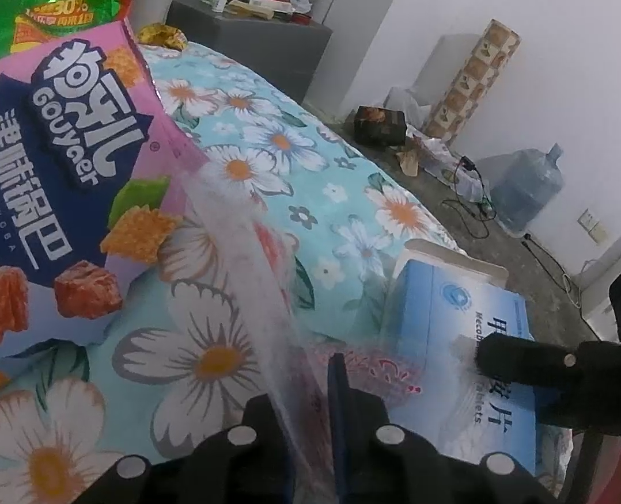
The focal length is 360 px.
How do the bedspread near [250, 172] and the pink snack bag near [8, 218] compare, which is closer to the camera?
The pink snack bag.
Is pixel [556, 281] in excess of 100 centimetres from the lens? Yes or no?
Yes.
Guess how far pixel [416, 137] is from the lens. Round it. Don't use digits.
One hundred forty-eight centimetres.
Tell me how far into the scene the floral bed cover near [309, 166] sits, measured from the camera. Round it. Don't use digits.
Twenty-five centimetres.
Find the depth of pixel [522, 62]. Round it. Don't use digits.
One hundred thirty centimetres.
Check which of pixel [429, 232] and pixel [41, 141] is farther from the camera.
Pixel [429, 232].
